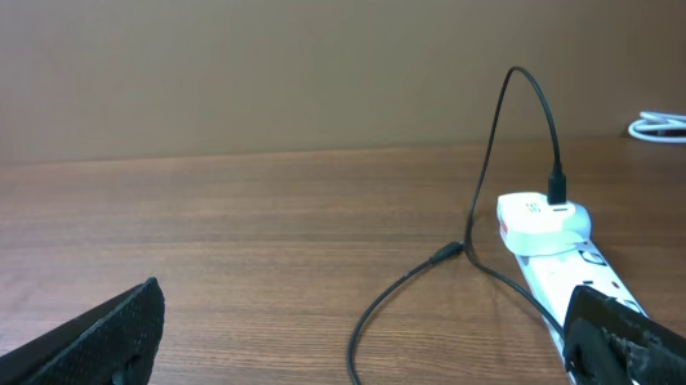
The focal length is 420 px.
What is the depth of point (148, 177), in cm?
62.1
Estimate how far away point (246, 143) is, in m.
0.663
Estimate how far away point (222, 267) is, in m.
0.412
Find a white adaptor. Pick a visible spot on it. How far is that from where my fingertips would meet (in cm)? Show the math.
Where the fingertips would meet: pixel (363, 305), depth ≈ 9.5 cm
White adaptor: pixel (544, 229), depth ≈ 33.1 cm
Forward = object depth - fingertip depth = 33.1 - 9.5 = 23.6 cm
Right of the fingertips ≈ 14.3 cm
Down from the fingertips ≈ 2.7 cm
Total distance = sqrt(forward^2 + right^2 + down^2) = sqrt(23.6^2 + 14.3^2 + 2.7^2) = 27.7 cm
